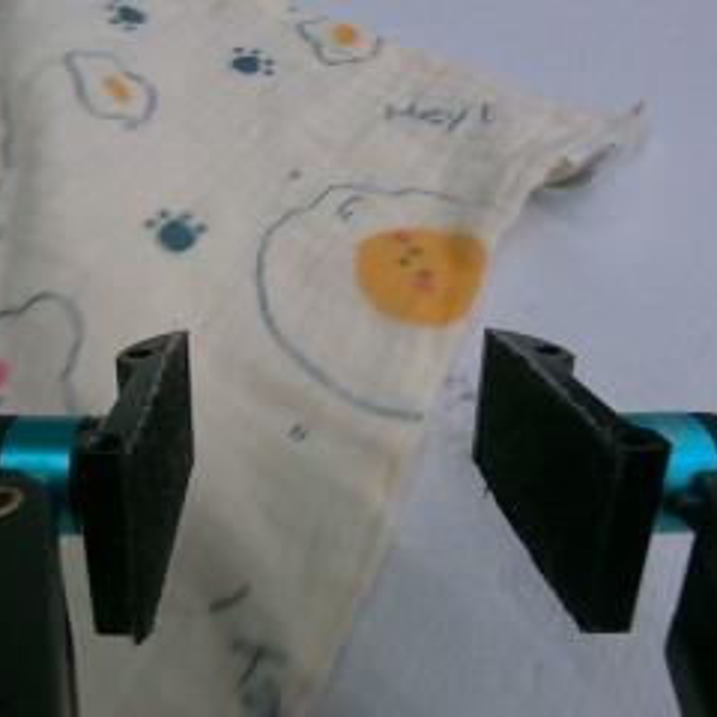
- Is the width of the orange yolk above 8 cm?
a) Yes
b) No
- b
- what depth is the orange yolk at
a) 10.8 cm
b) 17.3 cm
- b
